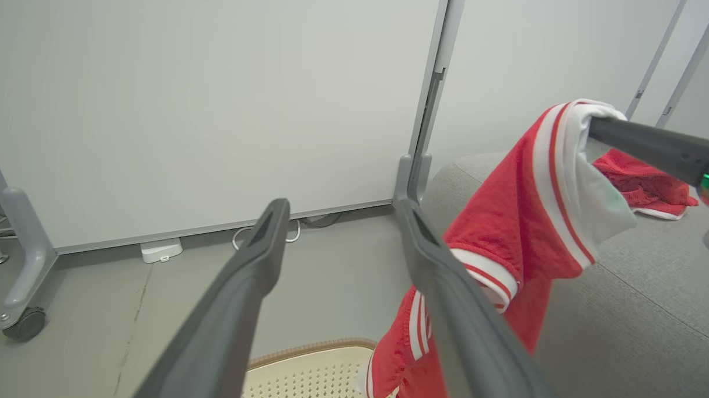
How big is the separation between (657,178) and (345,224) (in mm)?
753

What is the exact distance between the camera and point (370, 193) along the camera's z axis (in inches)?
36.85

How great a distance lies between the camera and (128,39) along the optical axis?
50.3cm

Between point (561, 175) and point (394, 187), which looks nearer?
point (561, 175)

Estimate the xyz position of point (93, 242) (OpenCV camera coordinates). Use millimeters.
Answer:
(-639, 108, 675)

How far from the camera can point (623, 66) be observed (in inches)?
41.39

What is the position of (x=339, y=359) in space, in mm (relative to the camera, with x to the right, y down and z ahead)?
(-23, 252, 455)

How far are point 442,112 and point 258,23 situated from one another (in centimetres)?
56.8

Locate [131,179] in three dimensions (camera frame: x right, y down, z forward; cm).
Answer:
(-51.1, -4.4, 63.5)

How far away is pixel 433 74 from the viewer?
31.42 inches

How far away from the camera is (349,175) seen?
0.867 meters

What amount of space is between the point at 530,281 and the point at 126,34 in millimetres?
728

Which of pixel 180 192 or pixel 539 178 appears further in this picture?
pixel 180 192

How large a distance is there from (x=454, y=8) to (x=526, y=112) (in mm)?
490

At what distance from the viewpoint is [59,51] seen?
47.1 centimetres

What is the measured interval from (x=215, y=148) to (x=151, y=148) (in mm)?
132

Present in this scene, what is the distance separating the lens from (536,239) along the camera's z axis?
198 mm

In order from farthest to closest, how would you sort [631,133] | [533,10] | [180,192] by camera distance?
[533,10], [180,192], [631,133]

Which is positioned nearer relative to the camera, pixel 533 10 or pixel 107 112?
pixel 107 112

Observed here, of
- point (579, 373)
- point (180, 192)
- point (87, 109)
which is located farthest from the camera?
point (180, 192)

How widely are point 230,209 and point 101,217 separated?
0.288 metres

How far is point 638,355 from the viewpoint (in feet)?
1.037

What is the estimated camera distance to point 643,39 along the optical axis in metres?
1.013
